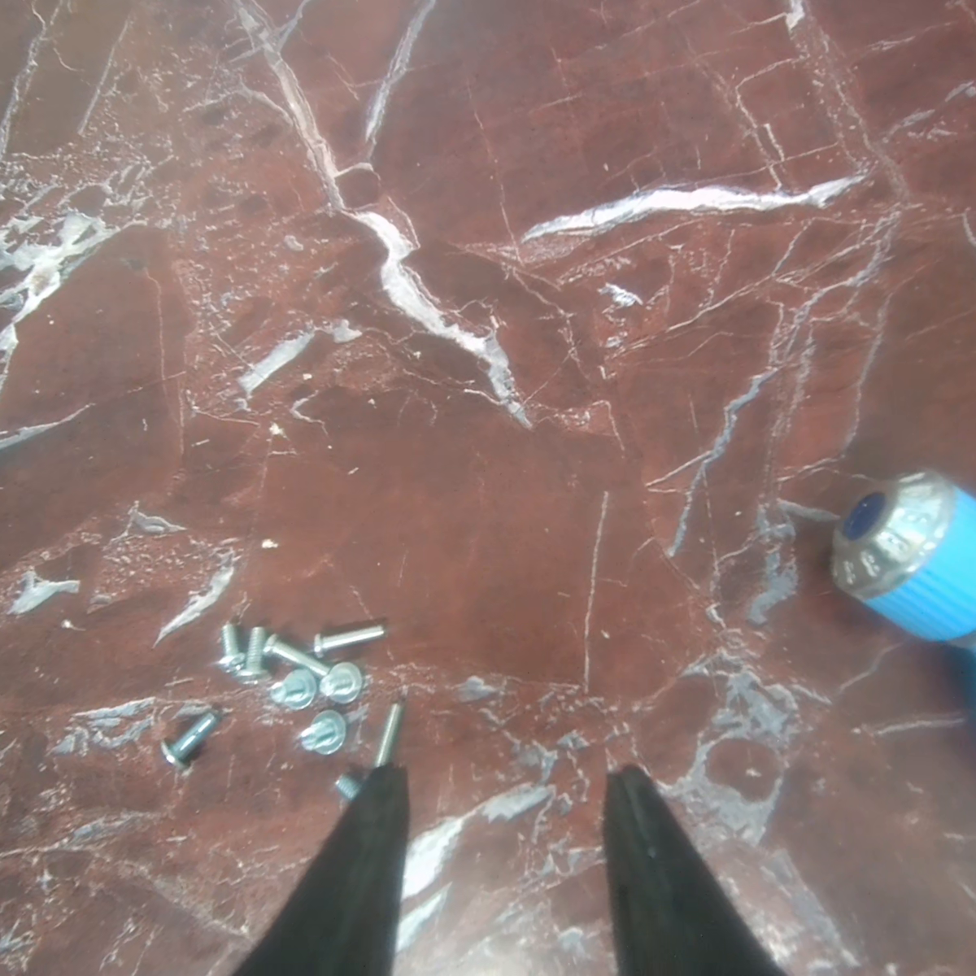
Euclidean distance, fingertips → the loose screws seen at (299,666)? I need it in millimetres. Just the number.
109
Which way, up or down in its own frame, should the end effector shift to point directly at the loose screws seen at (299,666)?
down
